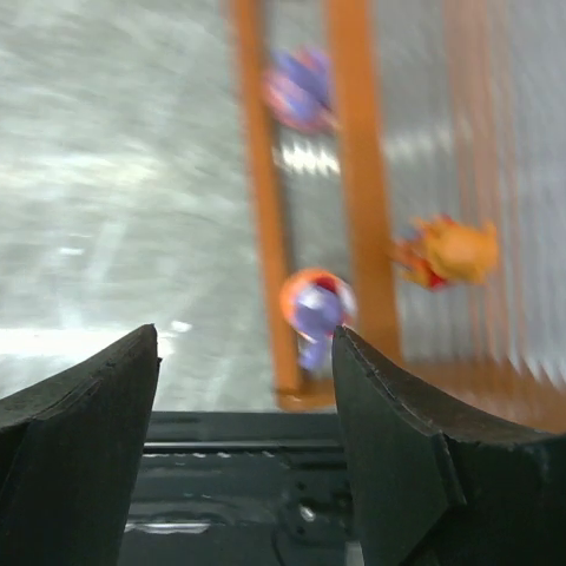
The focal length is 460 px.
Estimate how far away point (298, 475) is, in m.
0.392
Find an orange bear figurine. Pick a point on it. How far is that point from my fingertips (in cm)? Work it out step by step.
Where the fingertips would meet: at (244, 338), depth ≈ 14.9 cm
Orange bear figurine: at (446, 252), depth ≈ 18.5 cm
Ahead = object depth − fingertip depth = 18.5 − 14.9 = 3.6 cm
Right of the fingertips ≈ 8.0 cm
Down from the fingertips ≈ -3.0 cm
Total distance = √(ahead² + right² + down²) = √(3.6² + 8.0² + (-3.0)²) = 9.3 cm
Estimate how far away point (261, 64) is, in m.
0.337
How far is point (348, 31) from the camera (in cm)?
21.1
